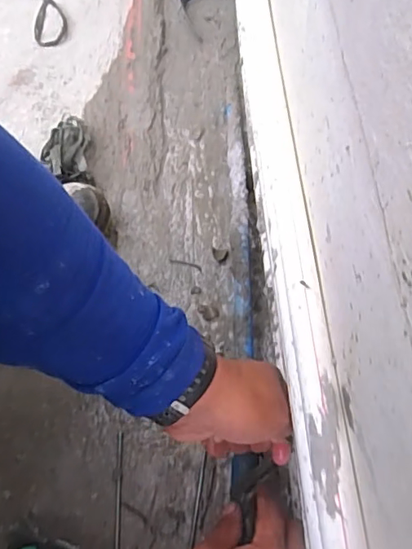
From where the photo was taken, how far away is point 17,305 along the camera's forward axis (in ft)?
0.958

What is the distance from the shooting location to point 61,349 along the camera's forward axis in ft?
1.054

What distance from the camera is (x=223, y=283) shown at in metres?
0.666

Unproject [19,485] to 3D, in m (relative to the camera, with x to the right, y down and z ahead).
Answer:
(-0.193, 0.220, 0.596)

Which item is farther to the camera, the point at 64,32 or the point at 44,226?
the point at 64,32

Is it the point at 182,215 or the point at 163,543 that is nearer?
the point at 163,543

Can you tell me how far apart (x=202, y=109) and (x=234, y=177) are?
7.52 inches

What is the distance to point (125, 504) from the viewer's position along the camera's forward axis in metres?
0.563

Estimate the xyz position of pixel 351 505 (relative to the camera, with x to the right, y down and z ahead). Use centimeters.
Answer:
(8.6, 13.3, 30.1)

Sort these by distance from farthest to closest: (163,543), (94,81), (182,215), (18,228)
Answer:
(94,81), (182,215), (163,543), (18,228)

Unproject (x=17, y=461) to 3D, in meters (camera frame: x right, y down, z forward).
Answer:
(-0.200, 0.198, 0.604)

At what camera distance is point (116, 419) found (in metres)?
0.606

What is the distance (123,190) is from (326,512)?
53.8cm

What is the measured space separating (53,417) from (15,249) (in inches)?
15.41

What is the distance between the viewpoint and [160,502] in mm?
560

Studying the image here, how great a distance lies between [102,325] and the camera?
0.320 m

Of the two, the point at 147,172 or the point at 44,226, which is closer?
the point at 44,226

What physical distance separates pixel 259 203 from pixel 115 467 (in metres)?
0.342

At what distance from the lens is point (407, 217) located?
166mm

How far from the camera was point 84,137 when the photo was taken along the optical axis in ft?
2.517

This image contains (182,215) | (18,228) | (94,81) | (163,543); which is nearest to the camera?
(18,228)

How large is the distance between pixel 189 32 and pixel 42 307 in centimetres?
73.5

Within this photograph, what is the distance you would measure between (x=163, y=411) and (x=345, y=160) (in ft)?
0.711
